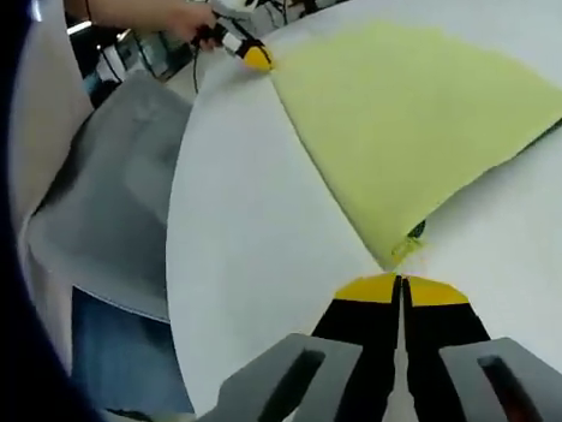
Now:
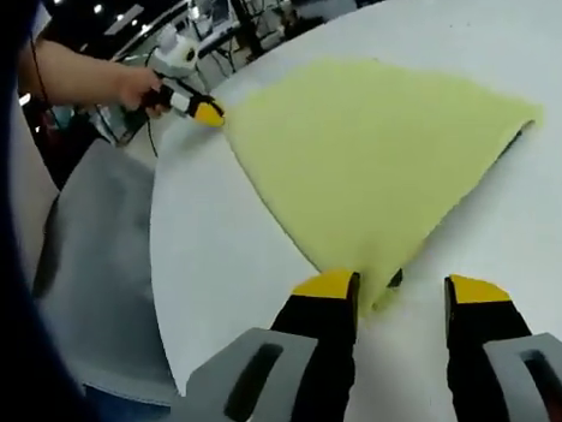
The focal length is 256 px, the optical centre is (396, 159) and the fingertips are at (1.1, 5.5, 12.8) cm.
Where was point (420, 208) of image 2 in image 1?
[454, 167]
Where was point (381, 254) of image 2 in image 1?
[407, 205]
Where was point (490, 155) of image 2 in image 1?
[528, 135]
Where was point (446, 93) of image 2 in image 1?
[491, 71]
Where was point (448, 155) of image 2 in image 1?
[485, 127]
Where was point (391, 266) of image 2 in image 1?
[415, 217]
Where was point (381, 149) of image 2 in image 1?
[420, 110]
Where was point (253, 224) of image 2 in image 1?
[288, 161]
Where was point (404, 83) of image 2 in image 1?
[452, 55]
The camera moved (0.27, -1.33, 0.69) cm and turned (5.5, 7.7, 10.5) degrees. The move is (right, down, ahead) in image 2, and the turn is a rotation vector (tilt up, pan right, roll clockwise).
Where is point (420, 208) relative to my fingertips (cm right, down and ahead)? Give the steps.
Same point in image 1: (454, 167)
Lens distortion: too large to triangulate
Depth by eye ~ 15.1 cm
Right of the camera = (x - centre x) * depth / focal length = (420 - 396) * 15.1 / 256 = 1.4 cm
Down from the camera = (y - centre y) * depth / focal length = (208 - 159) * 15.1 / 256 = 2.9 cm
Offset = (right, down, depth) - fingertips = (1.4, 2.9, 15.1) - (1.1, 5.5, 12.8) = (0.3, -2.6, 2.3) cm
Between the fingers? no
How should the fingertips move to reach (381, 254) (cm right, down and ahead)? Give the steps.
Same point in image 1: (407, 205)
Lens distortion: too large to triangulate
Depth by eye ~ 13.6 cm
Right of the camera ~ -0.9 cm
Down from the camera ~ 5.3 cm
Offset = (right, down, depth) - fingertips = (-0.9, 5.3, 13.6) - (1.1, 5.5, 12.8) = (-2.0, -0.2, 0.8) cm
Between the fingers? maybe
